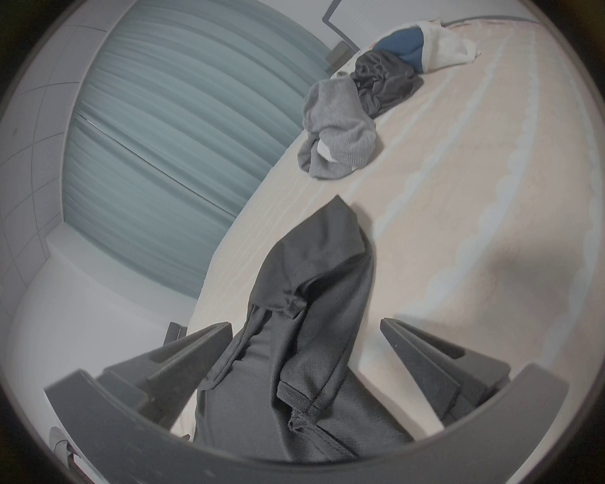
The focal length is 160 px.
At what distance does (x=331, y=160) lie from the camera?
0.24m

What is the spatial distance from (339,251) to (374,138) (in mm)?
170

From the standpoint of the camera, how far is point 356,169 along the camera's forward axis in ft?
0.71

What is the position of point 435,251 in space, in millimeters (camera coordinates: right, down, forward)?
(89, 7, 91)

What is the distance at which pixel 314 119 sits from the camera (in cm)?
24.3

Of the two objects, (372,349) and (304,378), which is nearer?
(372,349)

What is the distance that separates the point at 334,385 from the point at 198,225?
69.73 inches

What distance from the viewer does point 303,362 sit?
0.12m

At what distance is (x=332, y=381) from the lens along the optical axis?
9.6 cm

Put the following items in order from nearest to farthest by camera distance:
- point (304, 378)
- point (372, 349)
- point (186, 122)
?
point (372, 349), point (304, 378), point (186, 122)

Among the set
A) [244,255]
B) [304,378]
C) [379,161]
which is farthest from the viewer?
[244,255]

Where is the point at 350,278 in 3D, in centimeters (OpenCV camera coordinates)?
(4.0, 3.0, 13.0)

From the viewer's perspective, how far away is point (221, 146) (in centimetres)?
113.5

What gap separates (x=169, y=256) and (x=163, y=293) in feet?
2.34

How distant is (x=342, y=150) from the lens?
0.662 feet

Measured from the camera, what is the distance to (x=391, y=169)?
163mm

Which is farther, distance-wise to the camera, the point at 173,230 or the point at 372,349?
the point at 173,230

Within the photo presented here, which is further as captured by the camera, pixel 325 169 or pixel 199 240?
pixel 199 240

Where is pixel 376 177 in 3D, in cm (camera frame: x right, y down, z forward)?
(8.7, -7.6, 17.5)

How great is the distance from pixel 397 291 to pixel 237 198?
153.3 cm

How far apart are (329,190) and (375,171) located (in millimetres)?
81

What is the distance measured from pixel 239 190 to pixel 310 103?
1288 mm

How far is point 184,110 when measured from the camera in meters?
0.89
